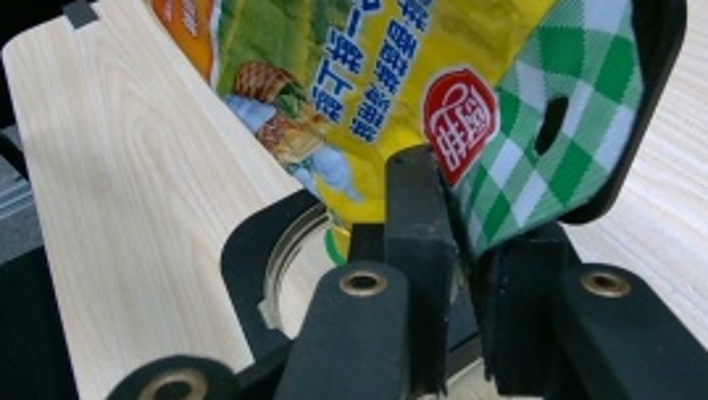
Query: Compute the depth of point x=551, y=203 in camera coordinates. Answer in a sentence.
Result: From where the picture was taken, point x=551, y=203 is about 7.2 centimeters away.
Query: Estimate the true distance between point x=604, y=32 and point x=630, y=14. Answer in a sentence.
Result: The distance of point x=604, y=32 from point x=630, y=14 is about 0.3 centimeters.
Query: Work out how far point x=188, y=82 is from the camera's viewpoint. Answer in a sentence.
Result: Seen from the camera, point x=188, y=82 lies at a depth of 38.8 centimeters.
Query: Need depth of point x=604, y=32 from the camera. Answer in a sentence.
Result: Point x=604, y=32 lies at roughly 6.3 centimeters from the camera.
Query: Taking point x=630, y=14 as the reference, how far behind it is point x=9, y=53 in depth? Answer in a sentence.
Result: With point x=630, y=14 set to zero depth, point x=9, y=53 sits at 40.1 centimeters.
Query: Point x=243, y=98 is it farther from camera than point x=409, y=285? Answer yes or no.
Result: Yes
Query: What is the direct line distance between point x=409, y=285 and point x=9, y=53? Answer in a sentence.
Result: distance from point x=409, y=285 to point x=9, y=53 is roughly 48.9 centimeters
